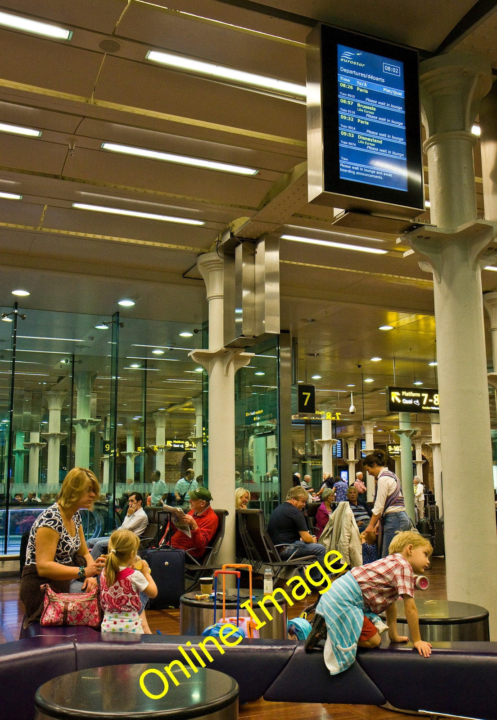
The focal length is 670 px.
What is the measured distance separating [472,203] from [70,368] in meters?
9.51

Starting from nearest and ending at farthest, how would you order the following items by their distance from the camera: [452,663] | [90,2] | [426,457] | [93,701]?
[93,701], [452,663], [90,2], [426,457]

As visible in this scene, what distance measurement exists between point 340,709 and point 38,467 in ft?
27.8

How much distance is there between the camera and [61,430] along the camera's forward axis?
39.8ft

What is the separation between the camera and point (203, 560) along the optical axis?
25.6ft

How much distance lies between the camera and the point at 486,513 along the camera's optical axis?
436cm

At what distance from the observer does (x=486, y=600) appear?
14.2 ft

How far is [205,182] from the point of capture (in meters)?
6.85

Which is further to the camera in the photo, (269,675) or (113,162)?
(113,162)

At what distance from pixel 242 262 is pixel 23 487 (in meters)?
6.23

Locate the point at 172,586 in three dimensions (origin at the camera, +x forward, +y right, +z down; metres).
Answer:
(7.53, -0.86, 2.55)

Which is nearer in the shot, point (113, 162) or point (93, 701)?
point (93, 701)

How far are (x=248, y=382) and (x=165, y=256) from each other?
148 inches

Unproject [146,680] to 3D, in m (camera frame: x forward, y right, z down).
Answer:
(2.72, -0.42, 1.30)

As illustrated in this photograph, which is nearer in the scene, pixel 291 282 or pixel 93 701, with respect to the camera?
pixel 93 701

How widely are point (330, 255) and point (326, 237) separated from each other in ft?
2.40

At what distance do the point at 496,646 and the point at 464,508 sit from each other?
1083mm

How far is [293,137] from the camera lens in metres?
5.95

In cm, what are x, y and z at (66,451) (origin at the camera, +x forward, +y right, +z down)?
(1202, -326, 164)

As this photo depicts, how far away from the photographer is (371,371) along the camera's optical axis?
717 inches

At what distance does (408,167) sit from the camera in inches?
168

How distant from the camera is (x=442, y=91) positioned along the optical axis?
4.70 meters

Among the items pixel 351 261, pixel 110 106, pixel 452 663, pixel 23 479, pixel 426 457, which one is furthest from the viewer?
pixel 426 457
